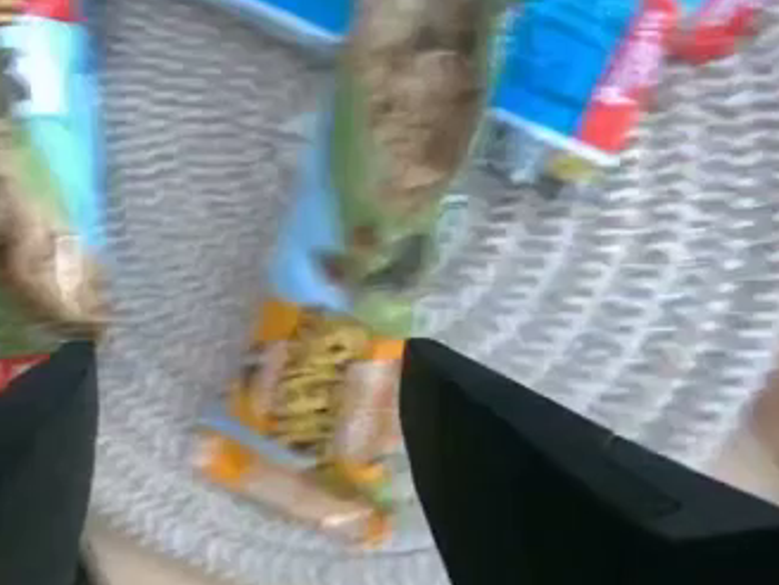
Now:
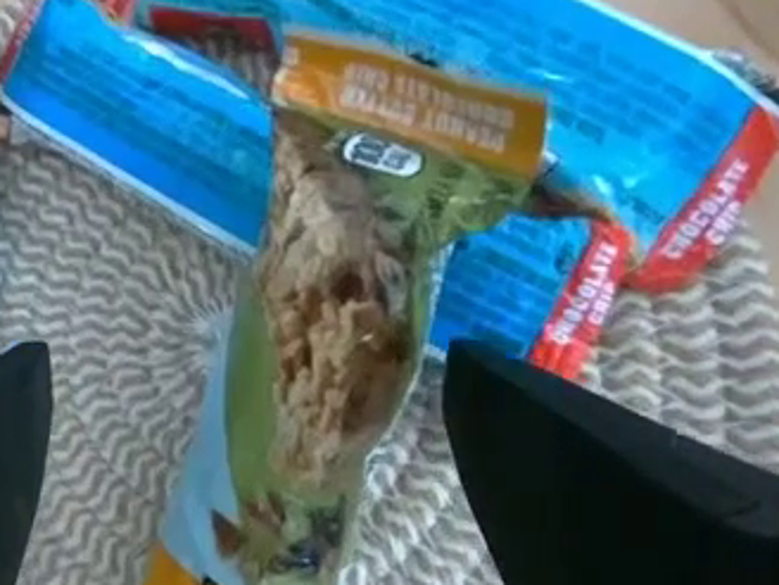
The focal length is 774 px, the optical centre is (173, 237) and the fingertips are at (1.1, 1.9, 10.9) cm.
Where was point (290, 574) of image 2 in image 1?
[381, 292]
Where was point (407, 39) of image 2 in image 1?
out of view
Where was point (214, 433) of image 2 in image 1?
[311, 188]
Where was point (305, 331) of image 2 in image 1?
[391, 81]
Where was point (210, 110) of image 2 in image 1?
out of view
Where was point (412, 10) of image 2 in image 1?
out of view
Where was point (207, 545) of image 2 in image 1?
[307, 280]
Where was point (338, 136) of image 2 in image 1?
out of view
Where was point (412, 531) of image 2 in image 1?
[479, 281]
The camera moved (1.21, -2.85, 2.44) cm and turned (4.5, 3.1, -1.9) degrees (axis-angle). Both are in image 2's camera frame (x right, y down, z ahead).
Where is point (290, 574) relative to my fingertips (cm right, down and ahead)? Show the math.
In image 1: (381, 292)
Lens distortion: small
Without the rotation = (381, 292) rotated by (-4.5, -3.1, 1.9) degrees = (335, 359)
Disparity in y = 359 - 574 = -215 px
Pixels from centre = 359 - 237 = 122 px
Depth = (focal length × move down - pixels from centre × move ahead) / disparity = (774 × (-2.85) - 122 × 2.44) / (-215) = (-2205.9 - 297.68) / (-215) = -2503.58 / (-215) = 11.6 cm
Right of the camera = (x - centre x) × depth / focal length = (290 - 173) × 11.6 / 774 = 1.8 cm
Down from the camera = (y - centre y) × depth / focal length = (574 - 237) × 11.6 / 774 = 5.1 cm
Offset = (right, down, depth) - fingertips = (1.8, 5.1, 11.6) - (1.1, 1.9, 10.9) = (0.7, 3.2, 0.7) cm
Would the fingertips close on that exact spot? no
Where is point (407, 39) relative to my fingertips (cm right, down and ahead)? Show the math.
In image 1: out of view, so can't triangulate
Depth by eye ≈ 13.0 cm
Right of the camera = (x - centre x) × depth / focal length = (407 - 173) × 13.0 / 774 = 3.9 cm
Down from the camera = (y - centre y) × depth / focal length = (39 - 237) × 13.0 / 774 = -3.3 cm
Offset = (right, down, depth) - fingertips = (3.9, -3.3, 13.0) - (1.1, 1.9, 10.9) = (2.8, -5.2, 2.1) cm
Would the fingertips close on that exact spot? no
